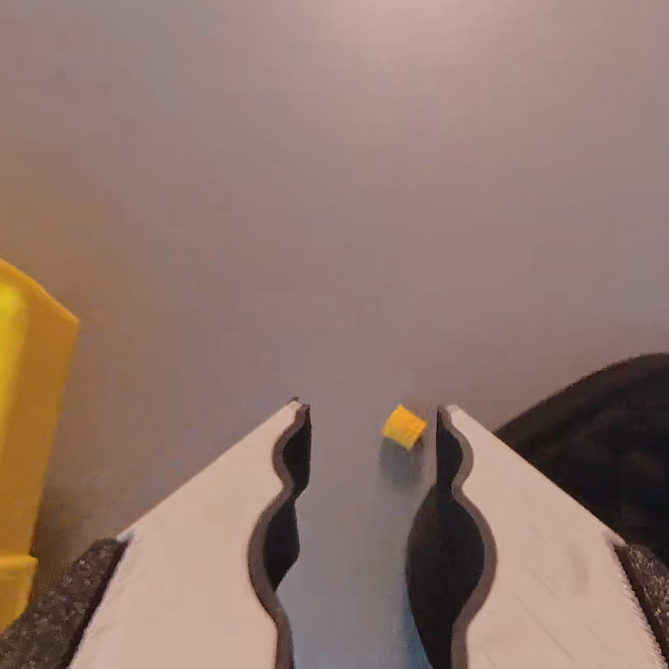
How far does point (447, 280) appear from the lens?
0.20m

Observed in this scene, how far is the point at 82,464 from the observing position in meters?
0.19

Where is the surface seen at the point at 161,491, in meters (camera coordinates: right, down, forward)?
(-0.050, 0.048, 0.188)

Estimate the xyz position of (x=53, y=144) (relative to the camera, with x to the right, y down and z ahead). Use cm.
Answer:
(-8.4, -5.3, 22.3)

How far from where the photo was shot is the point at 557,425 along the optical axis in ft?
0.56

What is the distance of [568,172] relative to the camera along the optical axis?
209 millimetres

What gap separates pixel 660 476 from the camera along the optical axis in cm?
16.0

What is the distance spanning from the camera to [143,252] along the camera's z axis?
210mm

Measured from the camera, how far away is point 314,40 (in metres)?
0.23

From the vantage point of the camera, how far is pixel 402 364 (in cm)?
19.5

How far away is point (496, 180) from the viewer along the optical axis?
210mm
